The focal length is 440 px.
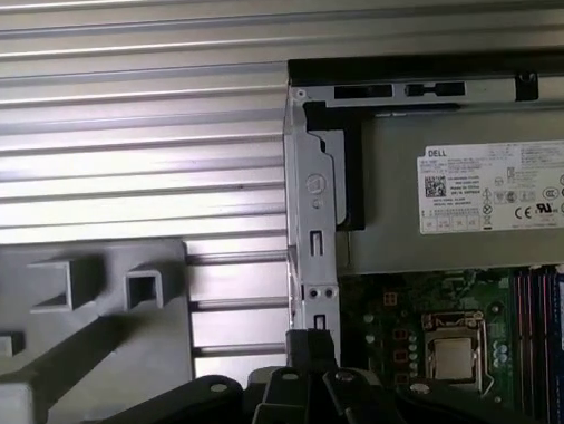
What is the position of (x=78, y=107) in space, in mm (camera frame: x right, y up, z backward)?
(-172, 88, -367)

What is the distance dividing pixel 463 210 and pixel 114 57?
30.3cm

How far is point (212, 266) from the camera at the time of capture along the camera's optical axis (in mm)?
371

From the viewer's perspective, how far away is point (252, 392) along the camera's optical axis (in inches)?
4.64

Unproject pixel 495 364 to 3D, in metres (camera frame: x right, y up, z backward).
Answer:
(0.176, -0.125, -0.364)

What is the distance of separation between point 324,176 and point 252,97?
0.625ft

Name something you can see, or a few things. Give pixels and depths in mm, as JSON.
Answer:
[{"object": "socket", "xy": [451, 357], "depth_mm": 358}]

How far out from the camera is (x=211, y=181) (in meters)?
0.37

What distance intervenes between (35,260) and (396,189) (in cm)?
30.7

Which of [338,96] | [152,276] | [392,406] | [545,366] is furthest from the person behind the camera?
[545,366]

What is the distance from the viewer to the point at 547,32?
365mm

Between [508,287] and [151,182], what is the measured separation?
0.31m

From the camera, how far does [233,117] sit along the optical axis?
1.207 ft

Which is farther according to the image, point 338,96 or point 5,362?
point 5,362

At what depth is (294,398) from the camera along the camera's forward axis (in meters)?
0.11

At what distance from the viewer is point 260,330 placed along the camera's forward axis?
0.37 meters

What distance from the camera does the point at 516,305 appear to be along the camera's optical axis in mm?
358

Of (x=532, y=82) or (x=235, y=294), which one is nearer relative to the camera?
(x=532, y=82)
